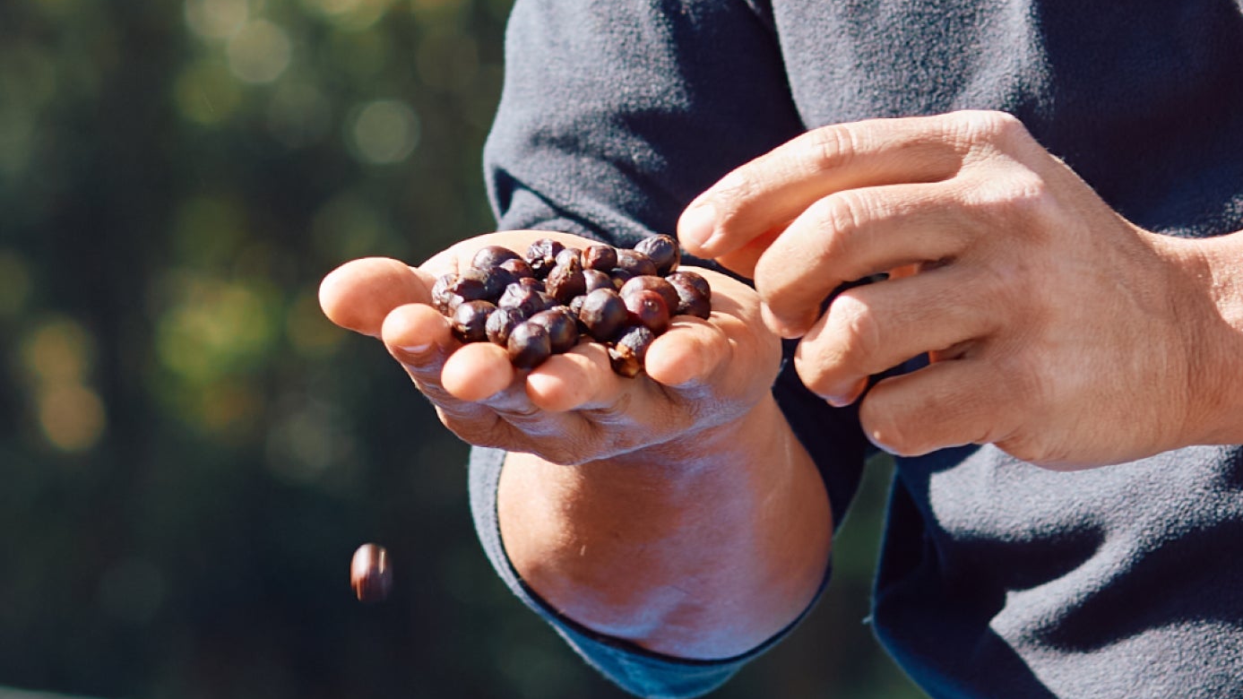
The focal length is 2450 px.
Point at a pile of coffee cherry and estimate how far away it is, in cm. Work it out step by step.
Pixel: (571, 299)
Edges: (434, 302), (712, 297)
Span in the image = √((712 - 434)² + (302 - 297)²) = 278 px
Real span ≈ 7.3 cm
Depth = focal length × real span / span in the image = 2450 × 7.3 / 278 = 64.3 cm
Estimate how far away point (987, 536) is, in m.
0.758
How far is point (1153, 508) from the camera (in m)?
0.714
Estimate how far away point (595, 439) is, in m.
0.630
